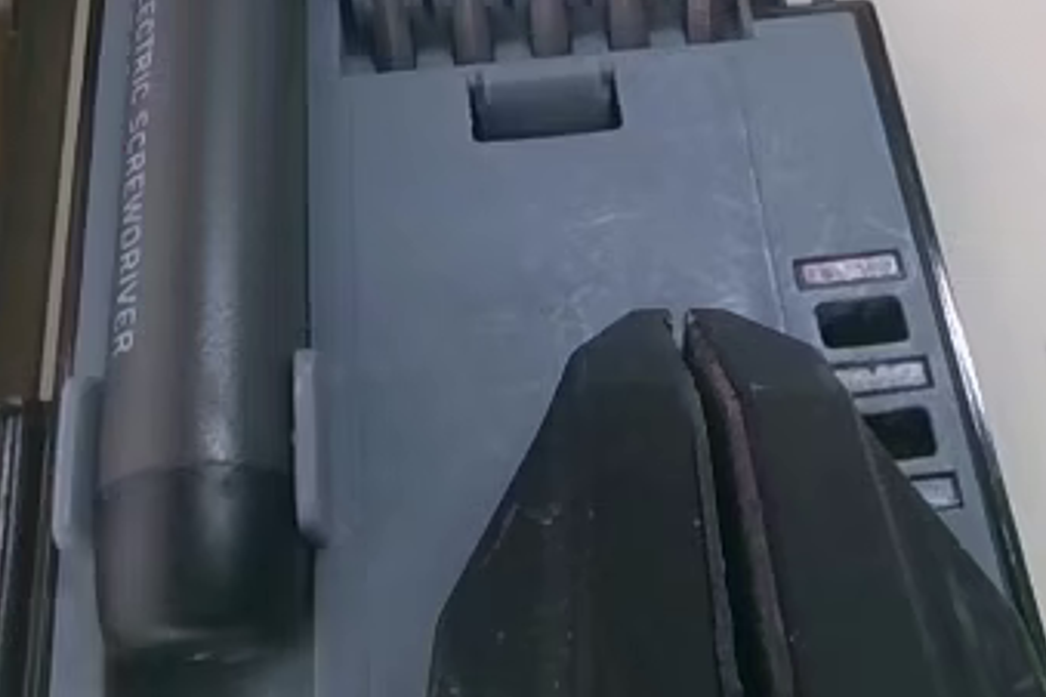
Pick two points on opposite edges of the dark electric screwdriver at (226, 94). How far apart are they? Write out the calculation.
True size ≈ 1.4 cm
Endpoints: (138, 93), (302, 95)
Size in the image = √((302 − 138)² + (95 − 93)²) = 164 px
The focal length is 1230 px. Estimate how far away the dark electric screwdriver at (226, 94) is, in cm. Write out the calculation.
Depth = focal length × true size ÷ size in the image = 1230 × 1.4 ÷ 164 = 10.5 cm
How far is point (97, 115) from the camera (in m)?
0.111
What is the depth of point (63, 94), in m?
0.125
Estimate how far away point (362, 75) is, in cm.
11.2
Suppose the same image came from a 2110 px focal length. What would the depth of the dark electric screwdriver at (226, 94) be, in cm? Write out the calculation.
Depth = focal length × true size ÷ size in the image = 2110 × 1.4 ÷ 164 = 18.0 cm
